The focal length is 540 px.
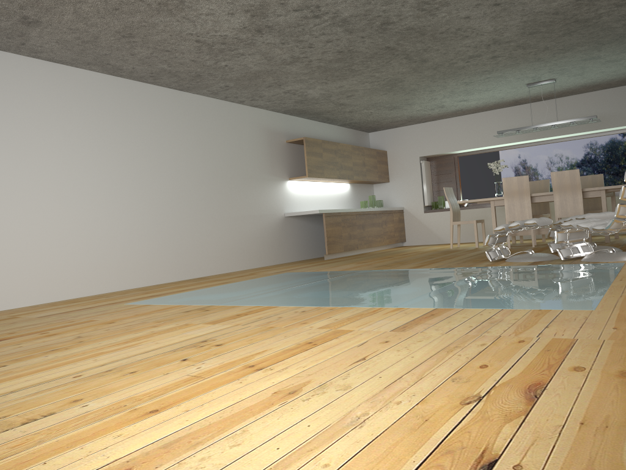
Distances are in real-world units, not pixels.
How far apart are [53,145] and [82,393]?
14.0 ft

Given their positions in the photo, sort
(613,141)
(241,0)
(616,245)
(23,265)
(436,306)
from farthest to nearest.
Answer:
(613,141)
(616,245)
(23,265)
(241,0)
(436,306)

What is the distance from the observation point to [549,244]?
20.6 feet

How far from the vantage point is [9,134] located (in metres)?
5.17

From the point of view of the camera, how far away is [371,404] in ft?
5.16

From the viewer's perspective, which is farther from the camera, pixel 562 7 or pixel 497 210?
pixel 497 210

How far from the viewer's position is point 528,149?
10.2m

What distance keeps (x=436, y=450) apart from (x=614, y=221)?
436 cm

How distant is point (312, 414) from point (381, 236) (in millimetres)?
8801

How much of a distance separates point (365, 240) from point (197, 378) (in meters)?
7.79

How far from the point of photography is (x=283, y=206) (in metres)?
8.79

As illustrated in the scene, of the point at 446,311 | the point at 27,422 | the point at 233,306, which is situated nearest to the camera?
the point at 27,422

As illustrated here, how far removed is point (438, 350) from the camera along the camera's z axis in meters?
2.14

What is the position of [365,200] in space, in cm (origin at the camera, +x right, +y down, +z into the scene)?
(109, -38, 1121)

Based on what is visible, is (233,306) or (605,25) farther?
(605,25)

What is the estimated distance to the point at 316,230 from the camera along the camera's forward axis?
9560 millimetres

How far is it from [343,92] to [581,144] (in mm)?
4781

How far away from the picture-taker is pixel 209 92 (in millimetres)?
7284

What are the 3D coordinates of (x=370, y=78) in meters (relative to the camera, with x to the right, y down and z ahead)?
(0.76, -1.87, 7.21)

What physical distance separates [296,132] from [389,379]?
25.4 feet

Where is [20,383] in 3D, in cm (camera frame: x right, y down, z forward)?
(-117, 66, 217)

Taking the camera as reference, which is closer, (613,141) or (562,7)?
(562,7)

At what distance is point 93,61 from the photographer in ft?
18.6
